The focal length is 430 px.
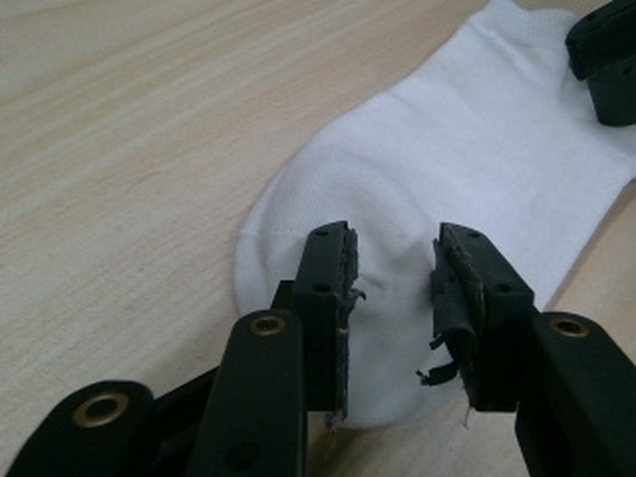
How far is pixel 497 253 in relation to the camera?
0.08 meters

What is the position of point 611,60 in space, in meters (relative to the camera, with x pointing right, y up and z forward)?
(0.115, 0.070, 0.158)

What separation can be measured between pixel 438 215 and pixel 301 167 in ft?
0.13

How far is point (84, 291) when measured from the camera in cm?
10.8

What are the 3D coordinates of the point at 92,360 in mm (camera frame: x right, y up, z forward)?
(-50, -27, 101)

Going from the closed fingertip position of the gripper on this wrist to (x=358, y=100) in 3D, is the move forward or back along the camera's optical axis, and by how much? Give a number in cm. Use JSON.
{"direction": "forward", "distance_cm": 3.9}

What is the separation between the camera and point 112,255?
11.3 centimetres

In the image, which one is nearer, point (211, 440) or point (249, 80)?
point (211, 440)

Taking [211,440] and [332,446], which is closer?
[211,440]

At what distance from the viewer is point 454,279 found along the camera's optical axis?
85mm

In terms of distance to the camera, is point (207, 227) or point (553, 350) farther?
point (207, 227)

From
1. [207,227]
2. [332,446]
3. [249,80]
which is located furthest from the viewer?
[249,80]

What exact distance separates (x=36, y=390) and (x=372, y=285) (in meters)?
0.07

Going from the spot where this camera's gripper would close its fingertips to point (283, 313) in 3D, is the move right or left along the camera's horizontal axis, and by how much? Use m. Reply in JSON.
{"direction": "left", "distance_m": 0.026}

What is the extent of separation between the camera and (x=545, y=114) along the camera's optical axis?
0.514ft

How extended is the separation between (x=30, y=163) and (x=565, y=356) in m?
0.13

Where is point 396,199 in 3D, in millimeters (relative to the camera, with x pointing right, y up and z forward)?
(21, 10, 113)

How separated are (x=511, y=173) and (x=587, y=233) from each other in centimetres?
3.2

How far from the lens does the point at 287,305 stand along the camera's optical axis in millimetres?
80

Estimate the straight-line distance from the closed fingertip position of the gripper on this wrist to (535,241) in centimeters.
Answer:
4.6

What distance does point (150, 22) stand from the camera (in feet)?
0.50

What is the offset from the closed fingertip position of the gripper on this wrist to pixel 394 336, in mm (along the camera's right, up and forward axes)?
(-3, -14, -17)

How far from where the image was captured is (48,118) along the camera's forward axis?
0.421 feet

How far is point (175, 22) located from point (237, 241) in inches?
3.48

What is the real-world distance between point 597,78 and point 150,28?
0.16 metres

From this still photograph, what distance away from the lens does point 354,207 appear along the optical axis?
0.11 meters

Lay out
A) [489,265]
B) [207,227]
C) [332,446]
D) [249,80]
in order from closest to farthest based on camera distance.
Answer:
[489,265] < [332,446] < [207,227] < [249,80]
